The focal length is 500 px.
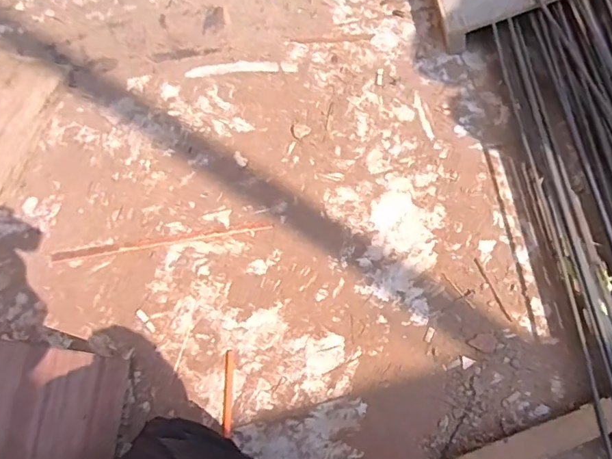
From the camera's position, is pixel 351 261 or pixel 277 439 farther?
pixel 351 261

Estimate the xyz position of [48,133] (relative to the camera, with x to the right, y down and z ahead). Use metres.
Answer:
(-0.522, -0.192, 1.061)

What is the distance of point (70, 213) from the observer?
99.1 cm

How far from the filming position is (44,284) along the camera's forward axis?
93.0 cm

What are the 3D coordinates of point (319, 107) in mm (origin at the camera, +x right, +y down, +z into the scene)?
(33, -260, 1087)

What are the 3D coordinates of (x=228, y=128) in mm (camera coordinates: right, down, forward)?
(-160, -209, 1068)

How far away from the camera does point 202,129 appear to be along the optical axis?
1.067 m

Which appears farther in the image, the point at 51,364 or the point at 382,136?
the point at 382,136

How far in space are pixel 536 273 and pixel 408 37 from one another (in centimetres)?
61.4

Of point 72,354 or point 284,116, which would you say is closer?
point 72,354

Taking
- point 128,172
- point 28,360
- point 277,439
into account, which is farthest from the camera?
point 128,172

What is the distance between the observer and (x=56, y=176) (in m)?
1.022

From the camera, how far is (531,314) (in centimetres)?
88.7

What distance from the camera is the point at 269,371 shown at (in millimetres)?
857

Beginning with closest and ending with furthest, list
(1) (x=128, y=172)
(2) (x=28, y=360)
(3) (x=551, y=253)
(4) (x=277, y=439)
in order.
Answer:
(2) (x=28, y=360) → (4) (x=277, y=439) → (3) (x=551, y=253) → (1) (x=128, y=172)

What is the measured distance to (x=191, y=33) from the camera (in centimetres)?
117.8

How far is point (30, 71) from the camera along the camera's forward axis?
3.694 ft

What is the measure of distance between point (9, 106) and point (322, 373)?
841mm

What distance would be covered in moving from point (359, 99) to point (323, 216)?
29.6cm

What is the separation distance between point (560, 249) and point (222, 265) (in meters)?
0.633

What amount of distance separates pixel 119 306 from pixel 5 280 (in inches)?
8.55

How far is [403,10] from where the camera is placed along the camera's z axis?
3.936 ft

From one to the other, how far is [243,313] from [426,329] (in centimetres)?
33.2
